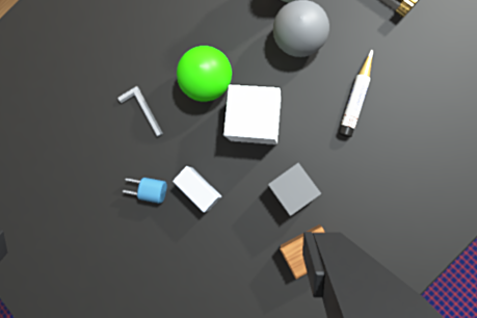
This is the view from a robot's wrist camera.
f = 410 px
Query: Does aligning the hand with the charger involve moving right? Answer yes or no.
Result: no
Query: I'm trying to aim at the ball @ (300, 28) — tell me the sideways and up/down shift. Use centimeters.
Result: About 8.5cm right and 2.9cm up.
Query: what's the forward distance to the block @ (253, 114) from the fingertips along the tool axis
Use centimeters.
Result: It's 27.4cm.
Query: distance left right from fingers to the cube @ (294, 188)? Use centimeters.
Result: Best guess: 7.9cm right.
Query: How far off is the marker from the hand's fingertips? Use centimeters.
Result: Roughly 33.8cm.
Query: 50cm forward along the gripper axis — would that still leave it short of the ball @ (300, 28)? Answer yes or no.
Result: no
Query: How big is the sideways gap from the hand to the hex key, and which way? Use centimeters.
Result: 7.8cm left, roughly.
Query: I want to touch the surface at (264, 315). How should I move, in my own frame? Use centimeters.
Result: Move the gripper 5.2cm right, 24.2cm down and 22.9cm forward.
